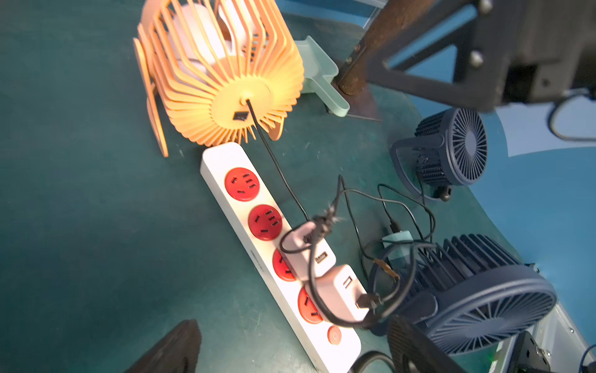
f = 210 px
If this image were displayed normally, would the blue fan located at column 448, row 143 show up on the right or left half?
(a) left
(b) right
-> b
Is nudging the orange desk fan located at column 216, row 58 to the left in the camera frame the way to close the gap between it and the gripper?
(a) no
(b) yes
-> a
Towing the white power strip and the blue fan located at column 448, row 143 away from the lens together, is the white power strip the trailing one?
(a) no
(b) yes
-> b
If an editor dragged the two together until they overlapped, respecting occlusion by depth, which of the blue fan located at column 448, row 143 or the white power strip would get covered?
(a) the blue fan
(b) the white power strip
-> a
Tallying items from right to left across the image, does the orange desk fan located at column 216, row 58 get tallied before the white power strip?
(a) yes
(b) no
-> b
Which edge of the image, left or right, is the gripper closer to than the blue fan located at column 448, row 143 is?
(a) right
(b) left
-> b
